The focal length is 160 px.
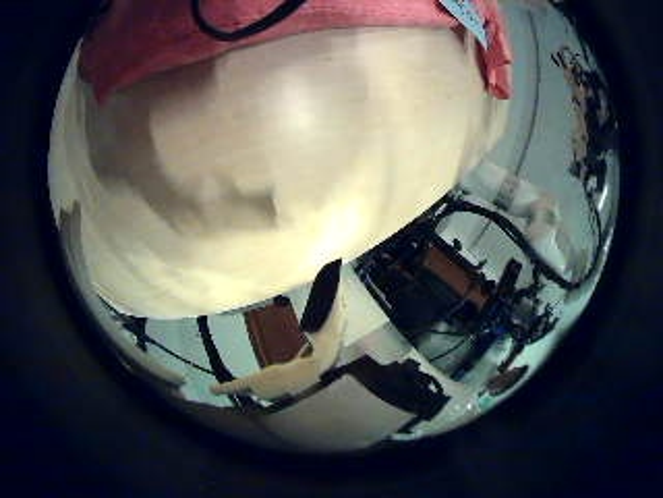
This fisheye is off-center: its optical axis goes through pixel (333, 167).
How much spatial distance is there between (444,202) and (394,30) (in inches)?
17.39

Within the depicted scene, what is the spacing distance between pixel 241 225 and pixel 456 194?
0.510 m

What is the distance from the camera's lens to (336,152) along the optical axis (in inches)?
3.30

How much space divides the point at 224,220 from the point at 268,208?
24 mm

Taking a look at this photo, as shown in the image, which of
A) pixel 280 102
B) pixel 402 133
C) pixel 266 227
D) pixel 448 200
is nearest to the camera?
pixel 280 102

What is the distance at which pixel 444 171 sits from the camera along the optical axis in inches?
6.88

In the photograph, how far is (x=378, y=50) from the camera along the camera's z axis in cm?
6.8

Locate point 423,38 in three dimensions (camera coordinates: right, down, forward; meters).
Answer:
(0.061, -0.089, 0.077)

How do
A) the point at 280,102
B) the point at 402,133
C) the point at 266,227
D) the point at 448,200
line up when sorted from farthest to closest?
the point at 448,200
the point at 402,133
the point at 266,227
the point at 280,102

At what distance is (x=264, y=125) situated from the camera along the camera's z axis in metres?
0.060

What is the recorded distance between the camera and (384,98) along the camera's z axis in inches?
3.29

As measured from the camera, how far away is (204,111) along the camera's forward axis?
0.150 feet

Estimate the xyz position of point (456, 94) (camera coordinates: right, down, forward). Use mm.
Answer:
(124, -74, 122)

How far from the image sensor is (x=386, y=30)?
0.064 metres

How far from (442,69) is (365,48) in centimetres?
8.3

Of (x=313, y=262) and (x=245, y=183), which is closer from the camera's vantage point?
(x=245, y=183)

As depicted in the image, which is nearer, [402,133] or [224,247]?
[224,247]

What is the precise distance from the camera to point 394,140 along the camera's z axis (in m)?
0.102

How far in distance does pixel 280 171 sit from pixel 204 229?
5.3 cm

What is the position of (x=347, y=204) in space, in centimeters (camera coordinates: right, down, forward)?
(0.9, 2.5, 10.6)

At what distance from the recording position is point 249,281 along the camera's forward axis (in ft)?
0.311

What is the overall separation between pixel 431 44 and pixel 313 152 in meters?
0.116
